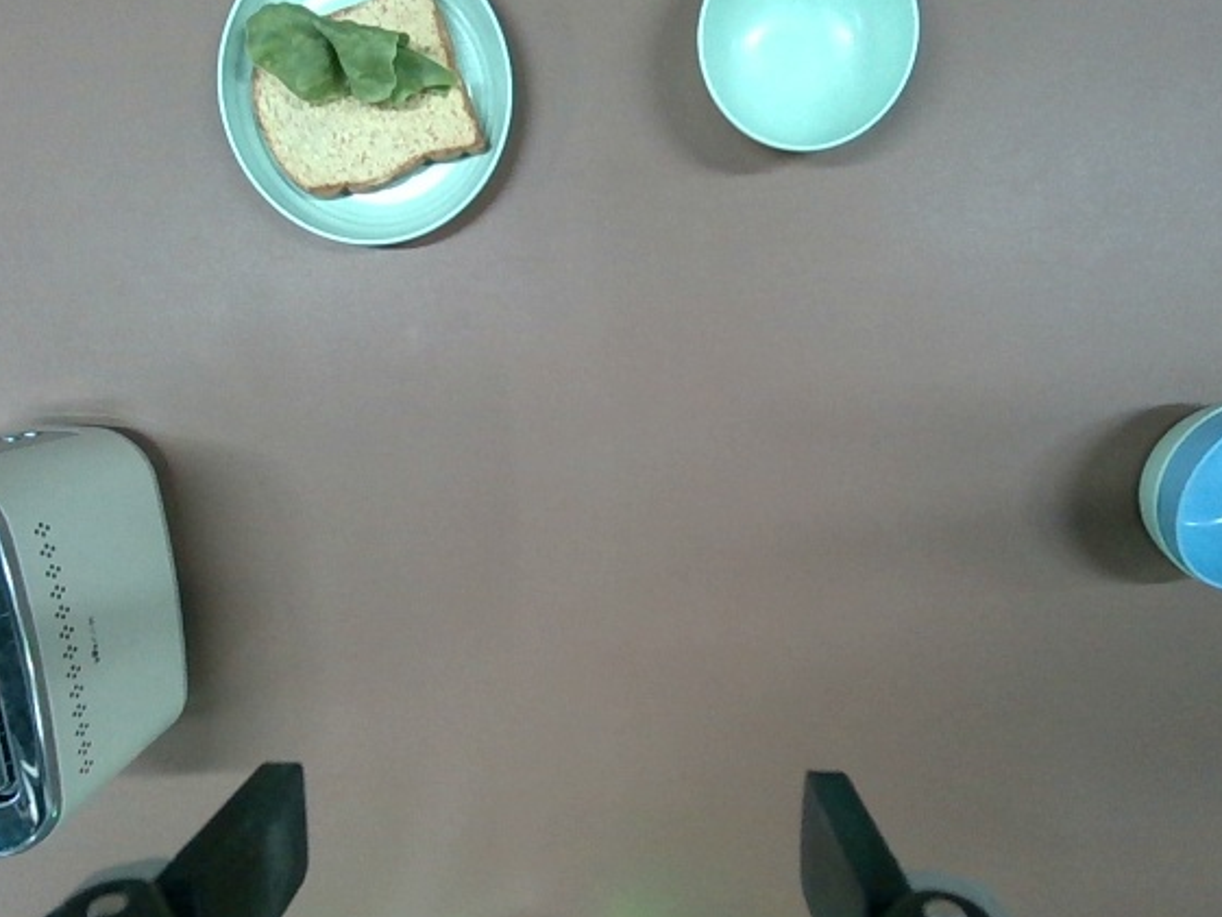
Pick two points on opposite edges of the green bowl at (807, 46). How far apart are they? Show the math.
Actual size ~ 13.2 cm
Edge pixels: (700, 58), (913, 58)
Size in the image = 913 - 700 = 213 px
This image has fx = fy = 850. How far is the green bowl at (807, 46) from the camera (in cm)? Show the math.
Depth = focal length * actual size / size in the image = 850 * 13.2 / 213 = 52.7 cm
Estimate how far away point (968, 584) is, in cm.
64.1
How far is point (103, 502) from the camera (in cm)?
56.8
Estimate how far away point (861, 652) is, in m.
0.656
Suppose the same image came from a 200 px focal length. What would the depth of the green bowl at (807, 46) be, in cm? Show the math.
Depth = focal length * actual size / size in the image = 200 * 13.2 / 213 = 12.4 cm
